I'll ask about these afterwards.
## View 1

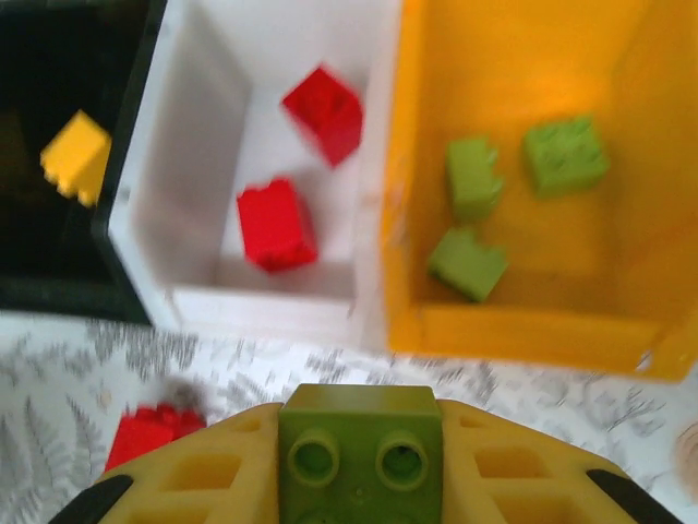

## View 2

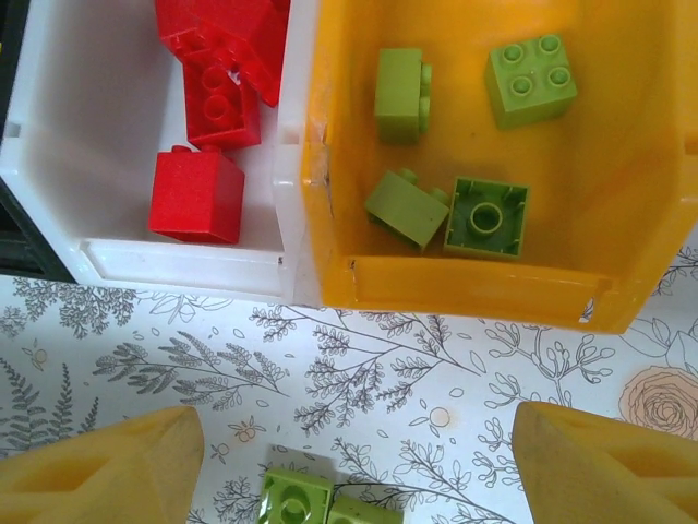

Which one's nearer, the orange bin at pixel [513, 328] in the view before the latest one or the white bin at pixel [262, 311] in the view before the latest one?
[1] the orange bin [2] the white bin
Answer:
1
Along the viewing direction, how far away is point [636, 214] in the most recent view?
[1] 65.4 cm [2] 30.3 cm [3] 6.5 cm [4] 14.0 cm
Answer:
4
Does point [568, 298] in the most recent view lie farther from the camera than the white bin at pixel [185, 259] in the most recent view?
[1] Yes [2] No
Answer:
2
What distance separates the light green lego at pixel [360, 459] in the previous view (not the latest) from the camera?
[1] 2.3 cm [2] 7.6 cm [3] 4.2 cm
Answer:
2
